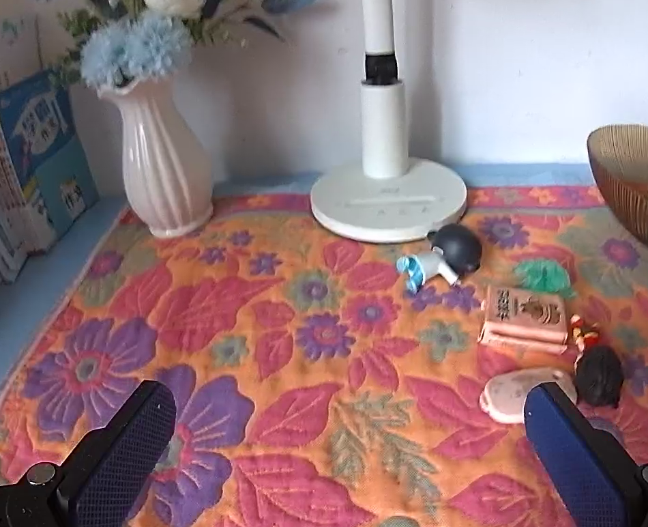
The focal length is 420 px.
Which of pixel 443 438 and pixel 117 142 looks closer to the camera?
pixel 443 438

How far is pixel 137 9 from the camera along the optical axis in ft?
0.975

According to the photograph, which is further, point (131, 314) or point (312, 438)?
point (131, 314)

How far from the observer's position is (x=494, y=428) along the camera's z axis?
20.4 centimetres

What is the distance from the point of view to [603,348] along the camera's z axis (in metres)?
0.202

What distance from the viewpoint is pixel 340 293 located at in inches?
12.33

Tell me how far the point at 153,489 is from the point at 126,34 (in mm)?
337

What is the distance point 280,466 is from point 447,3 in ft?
1.531

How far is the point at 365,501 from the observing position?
0.599 ft

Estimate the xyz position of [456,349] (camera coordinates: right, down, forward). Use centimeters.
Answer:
(8.4, 5.5, 25.4)

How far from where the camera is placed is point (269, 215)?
1.357 ft

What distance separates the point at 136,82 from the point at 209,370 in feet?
0.798

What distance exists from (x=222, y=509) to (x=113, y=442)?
0.139 meters

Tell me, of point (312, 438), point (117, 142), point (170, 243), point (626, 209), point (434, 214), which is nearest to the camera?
point (312, 438)

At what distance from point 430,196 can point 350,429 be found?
9.68 inches

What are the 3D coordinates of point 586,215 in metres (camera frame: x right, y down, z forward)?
(0.262, -0.048, 0.360)

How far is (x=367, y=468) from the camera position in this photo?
19.8 cm

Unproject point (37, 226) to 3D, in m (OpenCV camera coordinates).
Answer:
(-0.350, -0.045, 0.423)

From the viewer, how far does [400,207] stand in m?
0.379

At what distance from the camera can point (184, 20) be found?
12.17 inches

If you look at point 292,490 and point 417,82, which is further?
point 417,82

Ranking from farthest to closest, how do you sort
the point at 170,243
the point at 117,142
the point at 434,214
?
the point at 117,142 → the point at 170,243 → the point at 434,214

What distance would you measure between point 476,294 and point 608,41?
0.396 m
